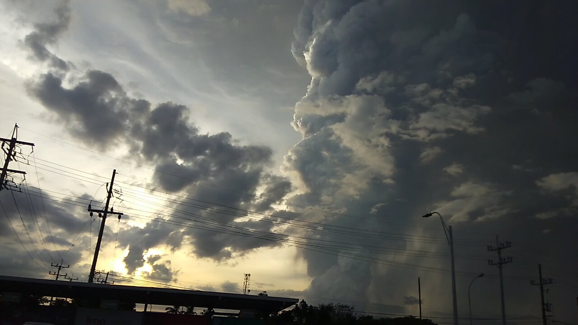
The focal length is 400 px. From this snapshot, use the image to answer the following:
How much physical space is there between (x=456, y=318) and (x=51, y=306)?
114 feet

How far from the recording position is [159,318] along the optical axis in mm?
37406

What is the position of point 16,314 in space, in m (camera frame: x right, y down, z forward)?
(-24.13, 13.45, 35.62)

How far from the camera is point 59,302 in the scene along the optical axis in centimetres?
6619

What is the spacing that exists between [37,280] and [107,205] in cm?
1385

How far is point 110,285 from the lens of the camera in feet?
112

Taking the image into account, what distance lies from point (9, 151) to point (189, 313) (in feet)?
129

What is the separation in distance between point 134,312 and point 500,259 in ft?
180

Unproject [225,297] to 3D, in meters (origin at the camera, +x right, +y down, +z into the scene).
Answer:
(-6.03, 12.73, 38.00)

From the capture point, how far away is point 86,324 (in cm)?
3638

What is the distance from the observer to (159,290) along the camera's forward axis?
119 feet

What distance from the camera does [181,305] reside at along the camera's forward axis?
145 feet

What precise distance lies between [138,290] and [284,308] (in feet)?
48.7

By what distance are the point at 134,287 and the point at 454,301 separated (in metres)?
27.8

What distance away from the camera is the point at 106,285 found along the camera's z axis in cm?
3416

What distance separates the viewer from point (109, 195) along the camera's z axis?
156 ft

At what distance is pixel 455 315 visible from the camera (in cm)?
3394

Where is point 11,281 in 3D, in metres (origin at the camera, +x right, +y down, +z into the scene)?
(-23.72, 10.19, 34.34)
